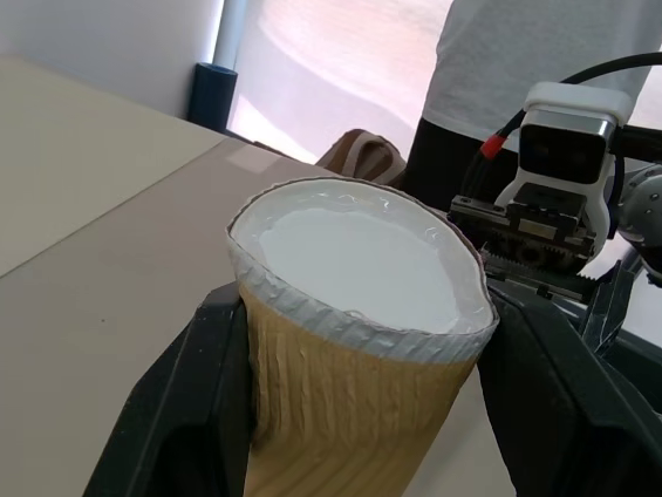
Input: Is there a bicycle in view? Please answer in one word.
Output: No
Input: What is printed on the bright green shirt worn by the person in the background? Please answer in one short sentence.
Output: The person's shirt is not bright green but a pale white or grey, and no print is visible on it.
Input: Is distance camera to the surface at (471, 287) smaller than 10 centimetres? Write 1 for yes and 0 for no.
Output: 1
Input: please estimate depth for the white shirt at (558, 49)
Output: 86 centimetres.
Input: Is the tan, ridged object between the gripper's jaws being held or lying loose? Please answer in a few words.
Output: Held between the jaws
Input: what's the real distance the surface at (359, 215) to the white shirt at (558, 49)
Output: 93 centimetres.
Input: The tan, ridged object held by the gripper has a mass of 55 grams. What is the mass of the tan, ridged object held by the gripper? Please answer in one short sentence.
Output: The tan, ridged object has a mass of 55 grams.
